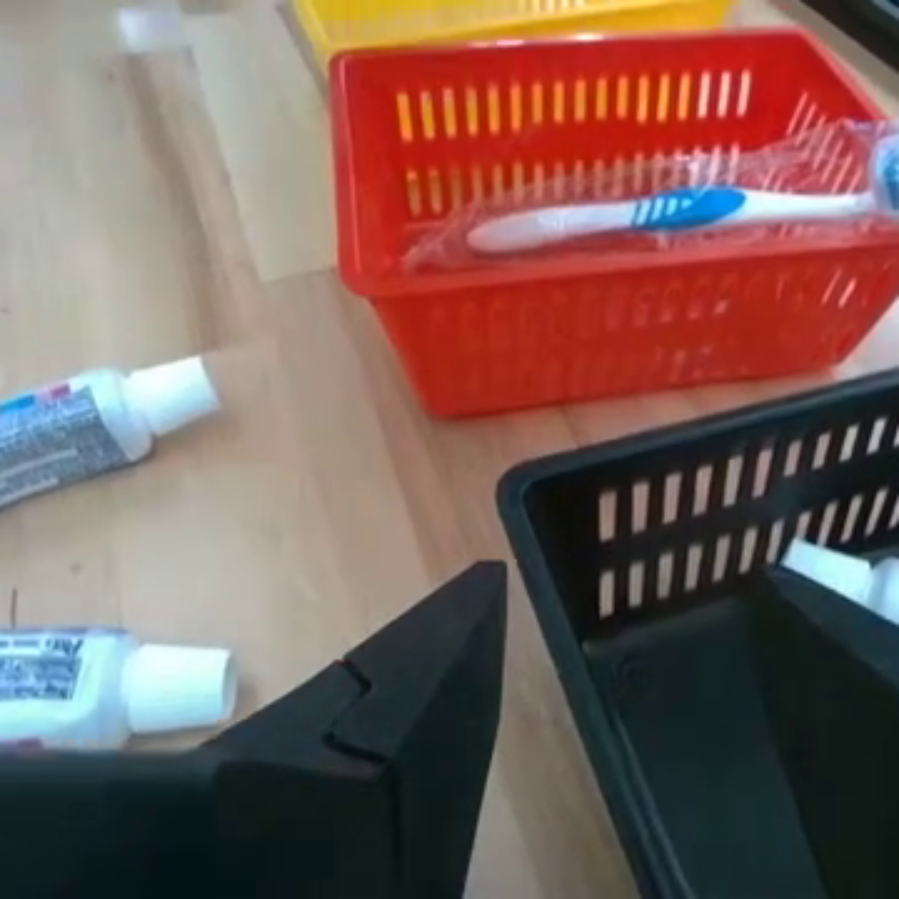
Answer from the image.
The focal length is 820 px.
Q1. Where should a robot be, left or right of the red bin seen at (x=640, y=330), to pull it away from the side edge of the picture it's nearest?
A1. left

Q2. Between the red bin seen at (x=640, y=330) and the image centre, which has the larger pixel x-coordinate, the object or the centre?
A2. the object

